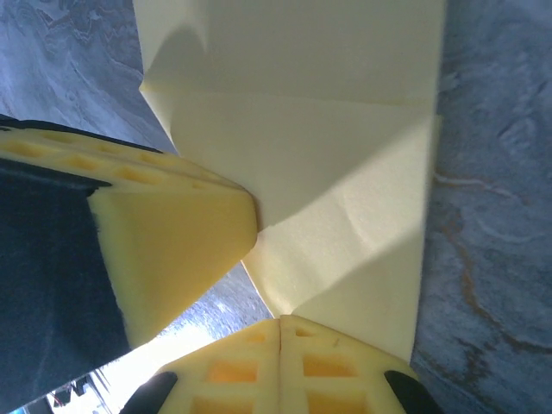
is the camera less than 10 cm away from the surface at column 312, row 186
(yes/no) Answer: yes
